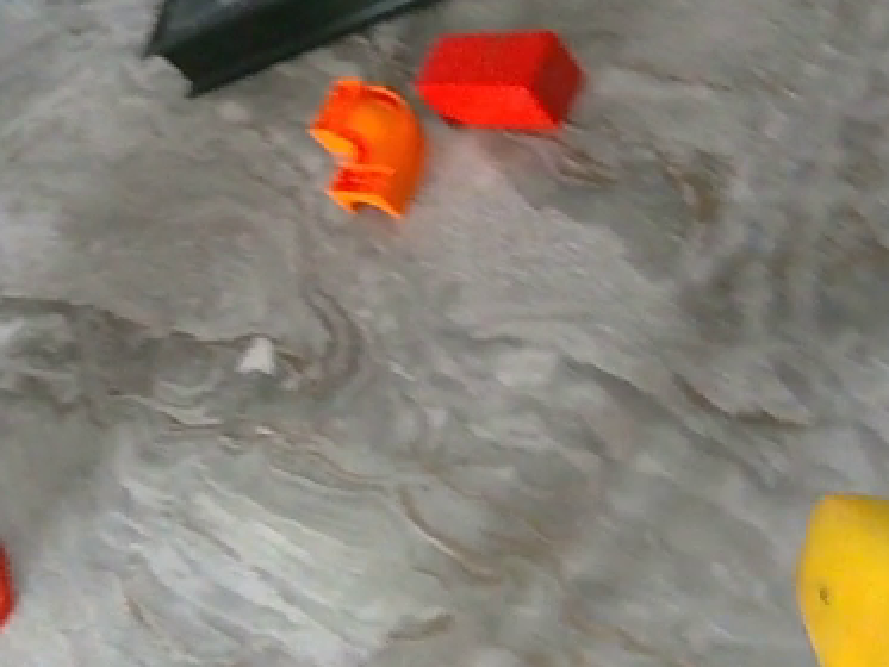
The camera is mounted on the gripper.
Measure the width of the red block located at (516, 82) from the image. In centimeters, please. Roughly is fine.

The red block located at (516, 82) has a width of 4 cm.

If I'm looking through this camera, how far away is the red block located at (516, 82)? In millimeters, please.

From where the picture was taken, the red block located at (516, 82) is about 365 mm away.

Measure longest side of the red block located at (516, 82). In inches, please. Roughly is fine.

The real-world length of the red block located at (516, 82) comes to approximately 3 in.

